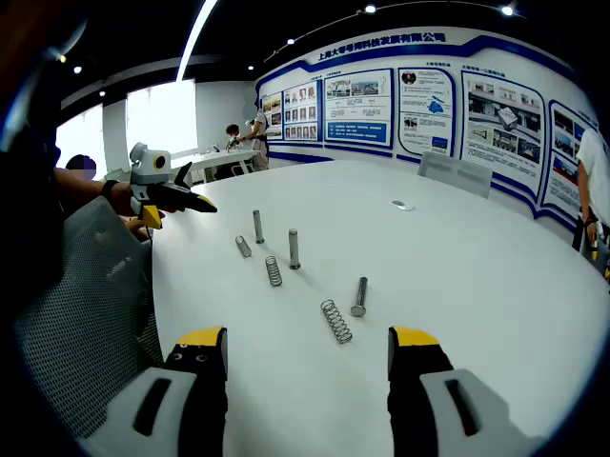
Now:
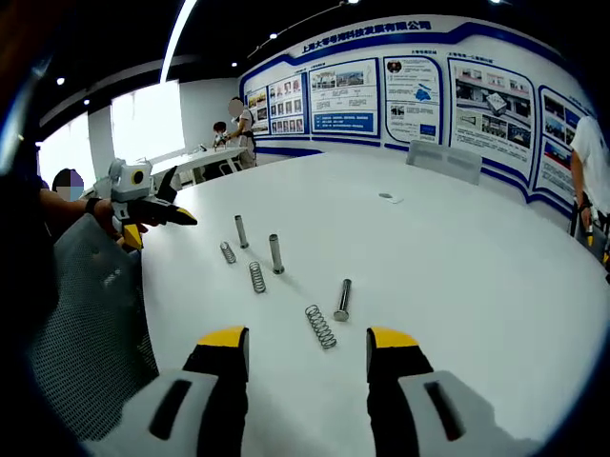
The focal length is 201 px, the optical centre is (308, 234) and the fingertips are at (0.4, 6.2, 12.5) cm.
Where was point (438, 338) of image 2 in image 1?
[455, 337]
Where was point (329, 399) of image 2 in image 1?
[344, 395]
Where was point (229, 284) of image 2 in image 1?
[244, 276]
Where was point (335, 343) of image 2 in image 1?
[351, 337]
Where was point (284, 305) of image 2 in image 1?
[300, 299]
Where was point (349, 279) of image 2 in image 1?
[365, 277]
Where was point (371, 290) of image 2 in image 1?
[386, 289]
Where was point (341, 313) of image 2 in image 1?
[358, 308]
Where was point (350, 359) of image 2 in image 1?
[366, 355]
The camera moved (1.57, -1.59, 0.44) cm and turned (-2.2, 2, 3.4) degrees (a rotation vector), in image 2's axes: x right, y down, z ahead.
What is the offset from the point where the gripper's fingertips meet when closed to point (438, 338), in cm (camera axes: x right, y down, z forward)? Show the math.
Same point in image 1: (455, 337)
Lens distortion: noticeable, but triangulation still works here
With the camera's turn undone = (455, 337) rotated by (2.2, -2, -3.4) degrees = (447, 317)
Disparity in y = 317 - 338 = -21 px
Pixels from centre = 317 - 234 = 83 px
Depth = (focal length · move down - pixels from centre · move ahead) / disparity = (201 · (-1.59) - 83 · 0.44) / (-21) = (-319.59 - 36.52) / (-21) = -356.11 / (-21) = 17.0 cm
Right of the camera ≈ 14.7 cm
Down from the camera ≈ 11.8 cm
From the fingertips = (right, down, depth) - fingertips = (14.7, 11.8, 17.0) - (0.4, 6.2, 12.5) = (14.3, 5.6, 4.5) cm
Between the fingers? no
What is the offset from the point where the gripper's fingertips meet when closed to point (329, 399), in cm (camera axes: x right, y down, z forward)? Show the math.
Same point in image 1: (344, 395)
Lens distortion: too large to triangulate
Depth by eye ≈ 13.2 cm
Right of the camera ≈ 1.8 cm
Down from the camera ≈ 14.5 cm
From the fingertips = (right, down, depth) - fingertips = (1.8, 14.5, 13.2) - (0.4, 6.2, 12.5) = (1.4, 8.3, 0.7) cm
Between the fingers? no
